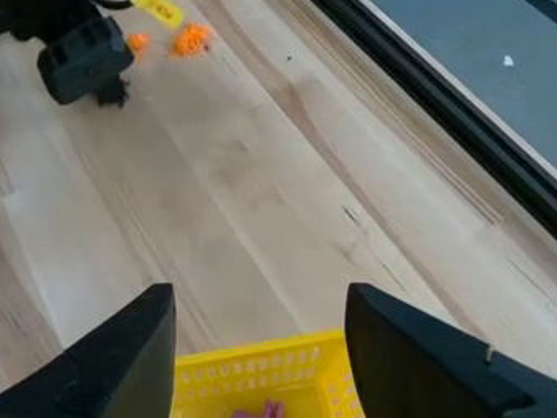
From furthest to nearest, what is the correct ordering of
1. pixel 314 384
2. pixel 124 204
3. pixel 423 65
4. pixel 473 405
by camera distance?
pixel 423 65
pixel 124 204
pixel 314 384
pixel 473 405

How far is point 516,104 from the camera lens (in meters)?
1.61

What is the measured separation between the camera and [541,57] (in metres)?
1.72

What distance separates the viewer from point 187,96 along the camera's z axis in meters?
0.43

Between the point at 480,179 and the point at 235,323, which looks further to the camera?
the point at 480,179

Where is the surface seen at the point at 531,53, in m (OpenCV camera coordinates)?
(0.763, -0.474, 1.723)

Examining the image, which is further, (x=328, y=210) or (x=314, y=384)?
(x=328, y=210)

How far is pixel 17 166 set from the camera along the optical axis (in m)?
0.39

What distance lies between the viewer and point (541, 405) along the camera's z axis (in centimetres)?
6.2

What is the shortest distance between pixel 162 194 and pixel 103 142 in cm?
6.9

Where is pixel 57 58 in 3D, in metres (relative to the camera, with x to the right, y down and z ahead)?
(-0.136, -0.092, 0.314)

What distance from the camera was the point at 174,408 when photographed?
0.30m

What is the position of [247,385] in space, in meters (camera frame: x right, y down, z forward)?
(-0.019, 0.100, 0.302)

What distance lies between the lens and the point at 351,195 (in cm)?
39.2

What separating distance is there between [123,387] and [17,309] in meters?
0.31

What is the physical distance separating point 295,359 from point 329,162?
0.17m

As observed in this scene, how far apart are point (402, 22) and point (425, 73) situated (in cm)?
144.6

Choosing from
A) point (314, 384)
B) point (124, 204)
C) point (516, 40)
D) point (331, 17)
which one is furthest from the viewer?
point (516, 40)

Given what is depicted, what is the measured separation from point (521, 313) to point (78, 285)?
0.28 m

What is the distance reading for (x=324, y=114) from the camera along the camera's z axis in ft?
1.41

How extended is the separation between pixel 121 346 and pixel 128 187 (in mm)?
325

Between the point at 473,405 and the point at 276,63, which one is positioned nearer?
the point at 473,405

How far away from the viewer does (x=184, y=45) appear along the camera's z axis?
18.02 inches
